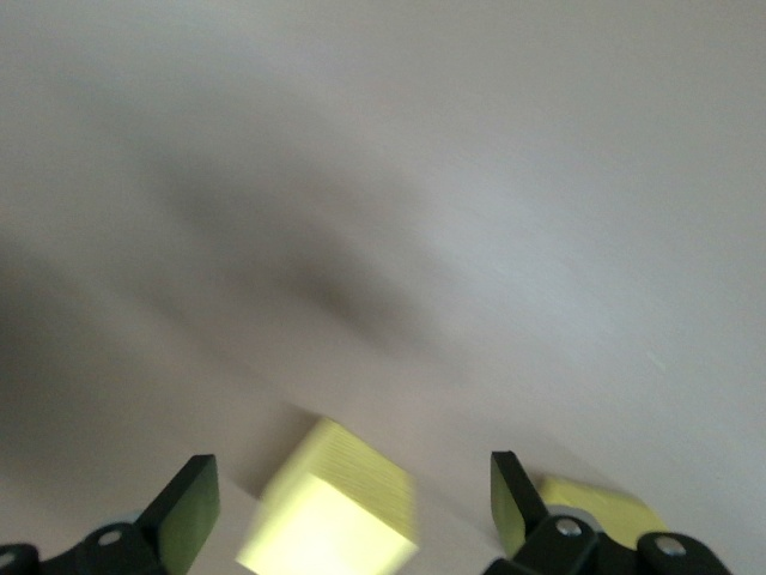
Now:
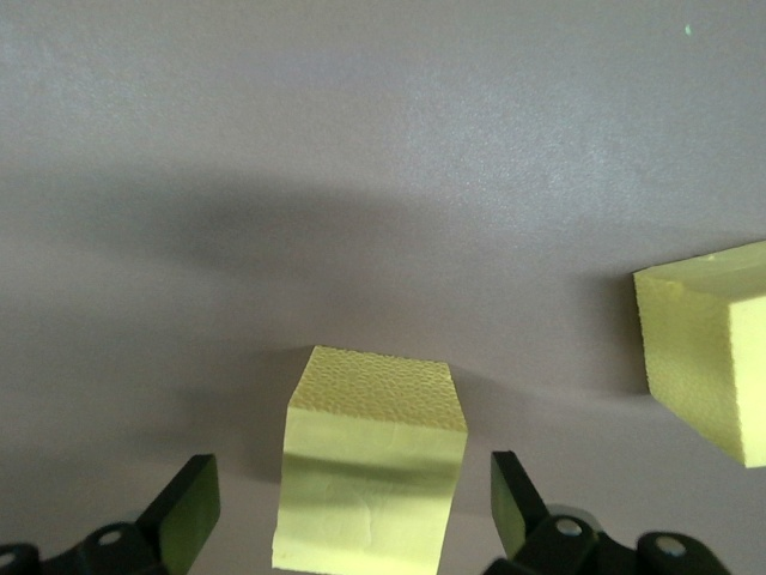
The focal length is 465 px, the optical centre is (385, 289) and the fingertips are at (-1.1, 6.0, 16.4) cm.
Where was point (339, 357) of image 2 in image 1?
[344, 438]
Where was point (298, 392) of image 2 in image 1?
[316, 460]
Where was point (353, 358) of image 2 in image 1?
[352, 443]
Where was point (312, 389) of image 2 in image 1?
[324, 461]
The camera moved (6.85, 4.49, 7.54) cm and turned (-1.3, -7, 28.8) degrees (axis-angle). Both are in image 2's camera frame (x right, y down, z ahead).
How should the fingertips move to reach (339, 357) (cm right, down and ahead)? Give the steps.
Match in image 1: (344, 438)
Lens distortion: small
With the camera's turn undone = (344, 438) rotated by (1.3, 7, -28.8) degrees = (473, 415)
Disparity in x = 473 - 339 = 134 px
Pixels from centre = 473 - 385 = 88 px
Depth = (focal length * move right - pixels from centre * move ahead) / disparity = (465 * 6.85 - 88 * 7.54) / 134 = (3185.25 - 663.52) / 134 = 2521.73 / 134 = 18.8 cm
Right of the camera = (x - centre x) * depth / focal length = (339 - 385) * 18.8 / 465 = -1.9 cm
Down from the camera = (y - centre y) * depth / focal length = (357 - 289) * 18.8 / 465 = 2.7 cm
Offset = (right, down, depth) - fingertips = (-1.9, 2.7, 18.8) - (-1.1, 6.0, 16.4) = (-0.8, -3.3, 2.4) cm
Between the fingers? no
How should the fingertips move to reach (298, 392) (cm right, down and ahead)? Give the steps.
Match in image 1: (316, 460)
Lens distortion: small
With the camera's turn undone = (316, 460) rotated by (1.3, 7, -28.8) degrees = (459, 447)
Disparity in x = 459 - 298 = 161 px
Pixels from centre = 459 - 385 = 74 px
Depth = (focal length * move right - pixels from centre * move ahead) / disparity = (465 * 6.85 - 74 * 7.54) / 161 = (3185.25 - 557.96) / 161 = 2627.29 / 161 = 16.3 cm
Right of the camera = (x - centre x) * depth / focal length = (298 - 385) * 16.3 / 465 = -3.0 cm
Down from the camera = (y - centre y) * depth / focal length = (392 - 289) * 16.3 / 465 = 3.6 cm
Offset = (right, down, depth) - fingertips = (-3.0, 3.6, 16.3) - (-1.1, 6.0, 16.4) = (-1.9, -2.4, -0.1) cm
Between the fingers? no
